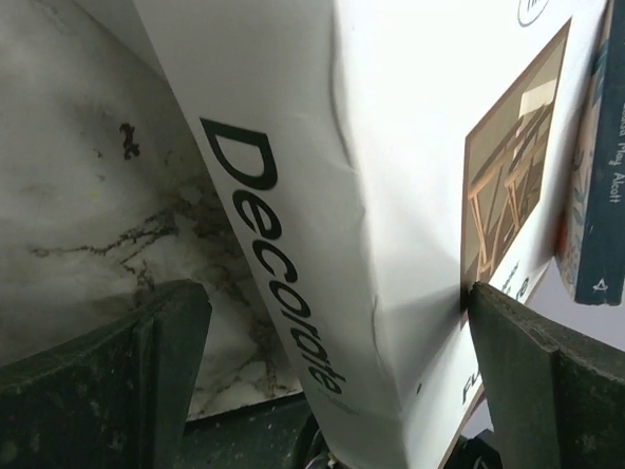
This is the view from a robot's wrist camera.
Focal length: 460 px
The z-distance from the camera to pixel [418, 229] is 3.8 in.
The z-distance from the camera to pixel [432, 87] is 3.1 in.
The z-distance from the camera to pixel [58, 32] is 4.1 in.
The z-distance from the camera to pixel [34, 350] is 4.9 in.
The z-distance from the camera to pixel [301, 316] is 4.2 in.
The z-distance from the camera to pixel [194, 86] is 2.8 in.
